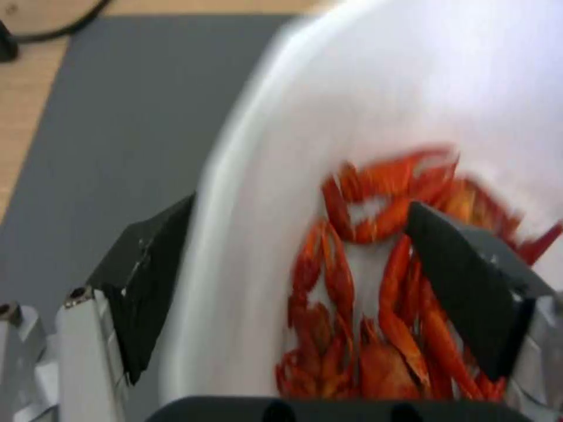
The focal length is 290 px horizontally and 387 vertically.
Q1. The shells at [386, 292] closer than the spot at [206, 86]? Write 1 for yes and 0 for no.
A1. 1

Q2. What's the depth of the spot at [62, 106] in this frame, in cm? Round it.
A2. 23

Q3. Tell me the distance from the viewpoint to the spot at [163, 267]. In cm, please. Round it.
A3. 10

